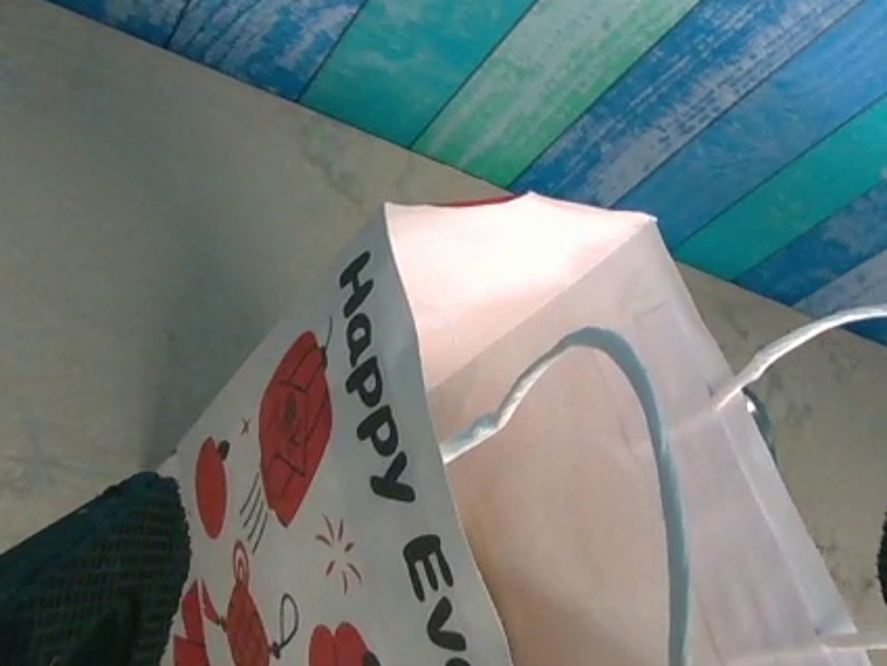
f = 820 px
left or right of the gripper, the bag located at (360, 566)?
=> left
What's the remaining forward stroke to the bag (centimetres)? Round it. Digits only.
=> 7
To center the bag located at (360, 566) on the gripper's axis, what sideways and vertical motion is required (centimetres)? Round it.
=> left 4, then down 10
